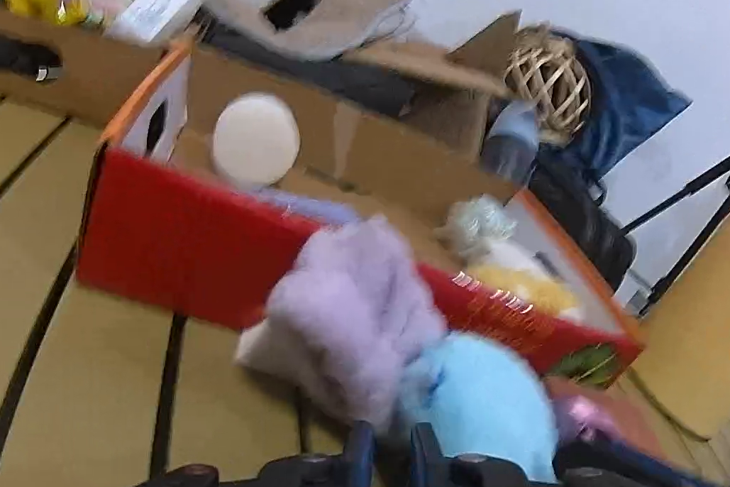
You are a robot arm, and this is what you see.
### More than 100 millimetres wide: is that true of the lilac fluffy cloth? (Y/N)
N.

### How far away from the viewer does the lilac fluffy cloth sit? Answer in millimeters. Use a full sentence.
The lilac fluffy cloth has a depth from the camera of 179 millimetres.

